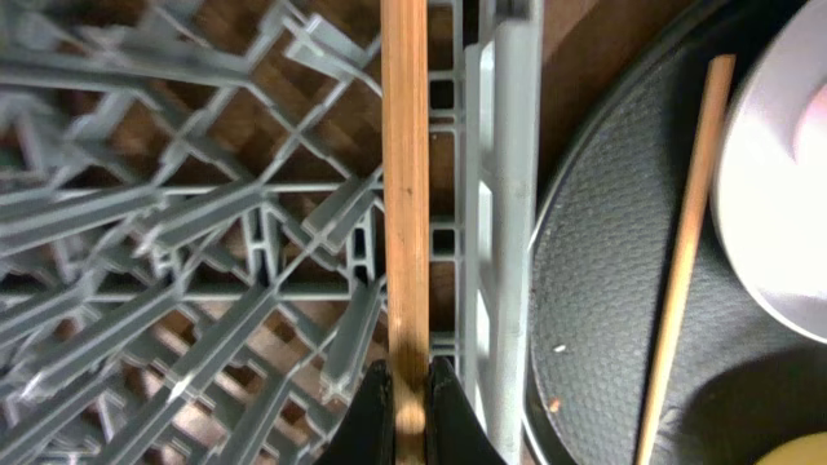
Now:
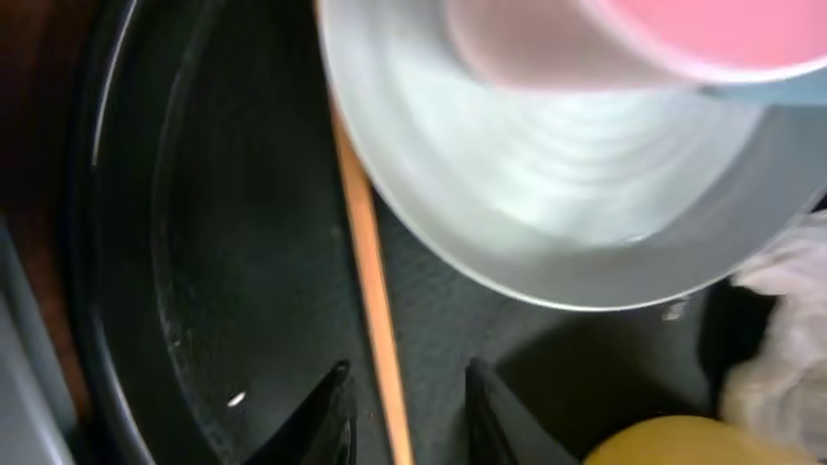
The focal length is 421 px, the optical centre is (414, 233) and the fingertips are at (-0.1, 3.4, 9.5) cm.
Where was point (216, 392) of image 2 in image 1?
[546, 335]
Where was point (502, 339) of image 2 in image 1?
[733, 357]
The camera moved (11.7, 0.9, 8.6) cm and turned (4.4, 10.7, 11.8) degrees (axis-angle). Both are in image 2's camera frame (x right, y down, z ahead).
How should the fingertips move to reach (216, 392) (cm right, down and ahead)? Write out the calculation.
Match in image 1: (546, 335)
Lens distortion: small
Without the rotation = (546, 335) rotated by (-4.4, -10.7, -11.8) degrees = (486, 344)
Shift in x = 486 - 216 = 270 px
Pixels from centre = 486 - 414 = 72 px
Depth = (focal length * move right - pixels from centre * move ahead) / shift = (421 * 11.7 - 72 * 8.6) / 270 = (4925.7 - 619.2) / 270 = 4306.5 / 270 = 15.9 cm
Right of the camera = (x - centre x) * depth / focal length = (216 - 414) * 15.9 / 421 = -7.5 cm
Down from the camera = (y - centre y) * depth / focal length = (392 - 233) * 15.9 / 421 = 6.0 cm
From the fingertips = (right, down, depth) - fingertips = (-7.5, 6.0, 15.9) - (-0.1, 3.4, 9.5) = (-7.4, 2.6, 6.4) cm
If I closed now, would that point be between the fingertips? no
